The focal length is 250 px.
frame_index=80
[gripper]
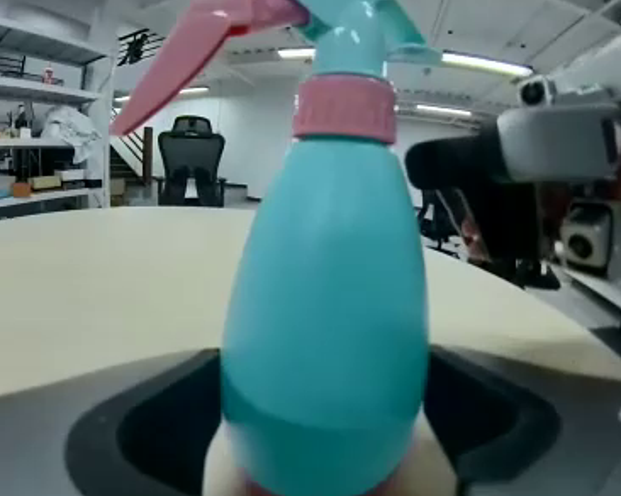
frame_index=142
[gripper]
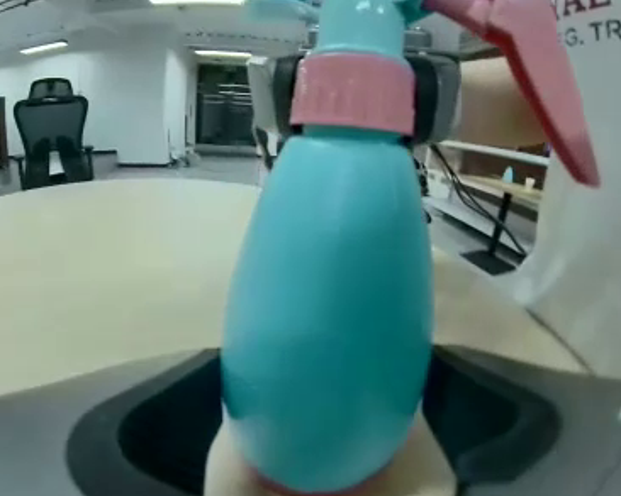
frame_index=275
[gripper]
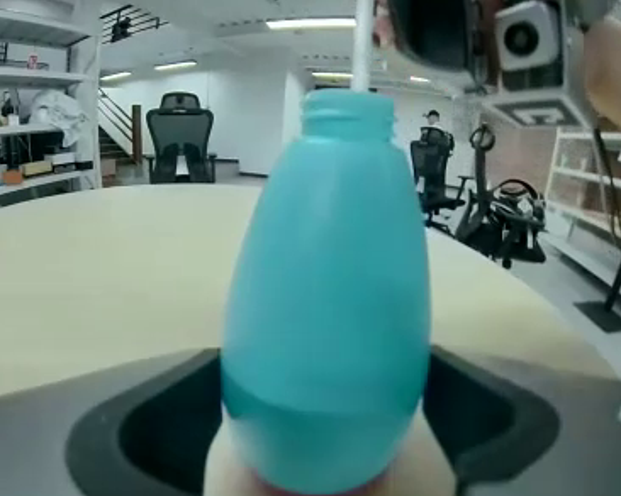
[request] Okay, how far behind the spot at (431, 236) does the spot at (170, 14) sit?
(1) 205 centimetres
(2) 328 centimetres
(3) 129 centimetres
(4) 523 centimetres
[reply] 1
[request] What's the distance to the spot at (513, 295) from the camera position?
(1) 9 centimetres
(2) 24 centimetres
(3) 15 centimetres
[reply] 2
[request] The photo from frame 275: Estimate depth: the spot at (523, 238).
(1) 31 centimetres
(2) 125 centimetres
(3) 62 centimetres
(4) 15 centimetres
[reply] 2
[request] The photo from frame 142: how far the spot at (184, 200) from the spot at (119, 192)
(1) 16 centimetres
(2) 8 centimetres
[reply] 1
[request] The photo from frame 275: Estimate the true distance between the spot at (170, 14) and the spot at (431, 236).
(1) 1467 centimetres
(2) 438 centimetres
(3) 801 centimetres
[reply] 2
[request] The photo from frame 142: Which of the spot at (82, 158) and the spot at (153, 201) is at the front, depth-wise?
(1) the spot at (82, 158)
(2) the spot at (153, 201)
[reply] 2
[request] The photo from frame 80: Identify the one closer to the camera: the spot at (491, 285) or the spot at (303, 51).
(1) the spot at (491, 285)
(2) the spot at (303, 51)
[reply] 1
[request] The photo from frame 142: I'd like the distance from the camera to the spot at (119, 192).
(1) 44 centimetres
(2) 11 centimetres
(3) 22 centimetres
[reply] 1
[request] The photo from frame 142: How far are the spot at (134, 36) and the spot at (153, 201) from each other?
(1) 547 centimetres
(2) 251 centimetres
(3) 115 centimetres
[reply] 1
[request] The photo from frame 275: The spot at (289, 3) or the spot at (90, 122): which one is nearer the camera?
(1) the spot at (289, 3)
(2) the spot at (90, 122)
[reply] 2
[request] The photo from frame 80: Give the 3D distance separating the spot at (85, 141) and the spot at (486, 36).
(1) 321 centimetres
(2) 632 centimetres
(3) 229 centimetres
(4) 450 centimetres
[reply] 4
